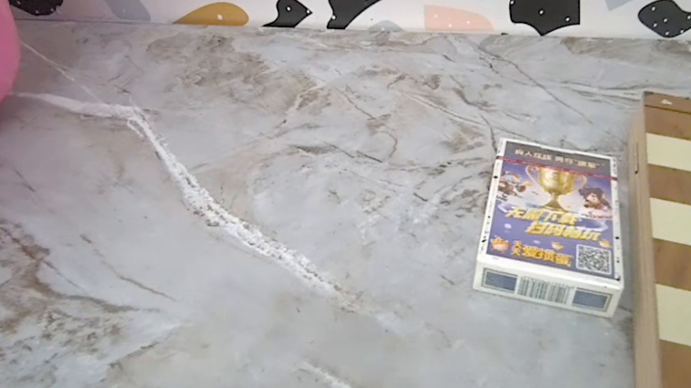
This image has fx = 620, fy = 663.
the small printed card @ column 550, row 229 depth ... 26.4 centimetres
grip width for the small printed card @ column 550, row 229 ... 5.8 centimetres
